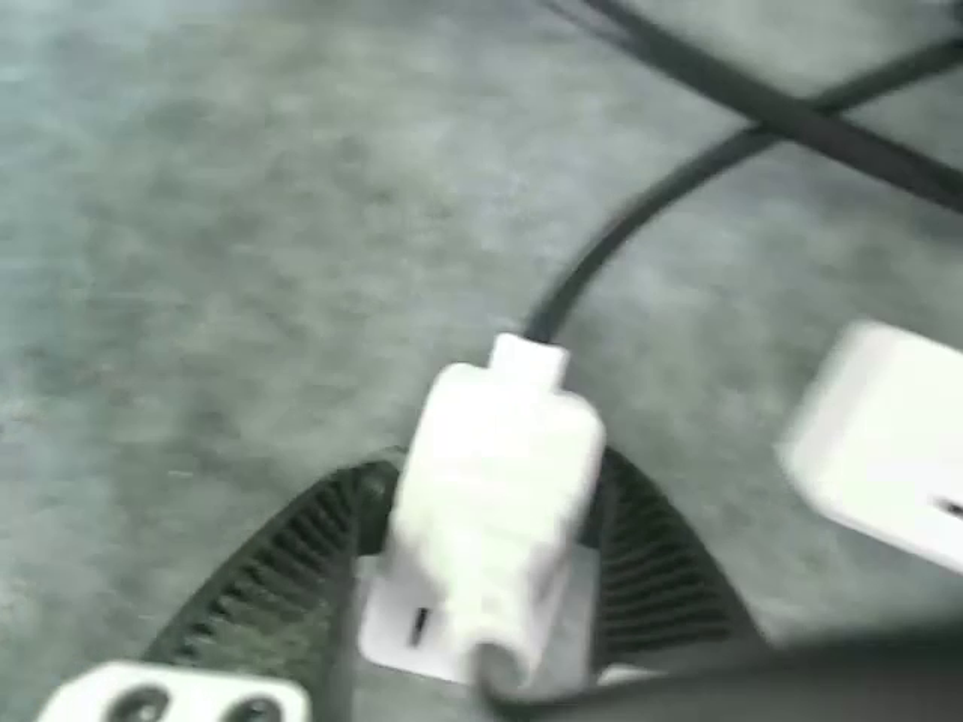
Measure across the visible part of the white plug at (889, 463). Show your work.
Real size ≈ 2.9 cm
Edge pixels: (862, 530), (939, 345)
Size in the image = sqrt((939 - 862)^2 + (530 - 345)^2) = 200 px
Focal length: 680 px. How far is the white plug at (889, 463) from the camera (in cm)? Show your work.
Depth = focal length * real size / size in the image = 680 * 2.9 / 200 = 9.9 cm
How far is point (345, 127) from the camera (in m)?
0.117
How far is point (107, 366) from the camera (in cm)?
13.1
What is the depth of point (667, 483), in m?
0.125
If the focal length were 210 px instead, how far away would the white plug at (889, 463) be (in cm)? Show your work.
Depth = focal length * real size / size in the image = 210 * 2.9 / 200 = 3.0 cm
